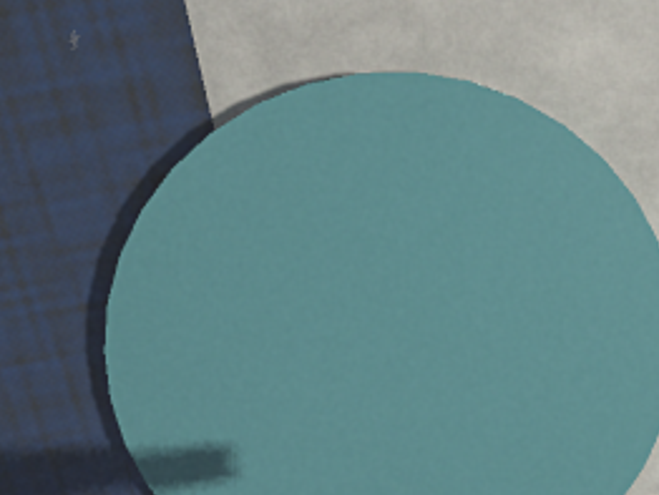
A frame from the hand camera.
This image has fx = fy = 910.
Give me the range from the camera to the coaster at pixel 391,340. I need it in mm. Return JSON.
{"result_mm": 158}
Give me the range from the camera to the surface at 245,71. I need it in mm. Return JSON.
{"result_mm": 153}
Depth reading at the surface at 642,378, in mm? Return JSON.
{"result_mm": 157}
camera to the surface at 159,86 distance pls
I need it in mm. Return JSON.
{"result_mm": 154}
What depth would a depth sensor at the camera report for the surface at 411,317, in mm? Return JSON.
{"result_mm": 157}
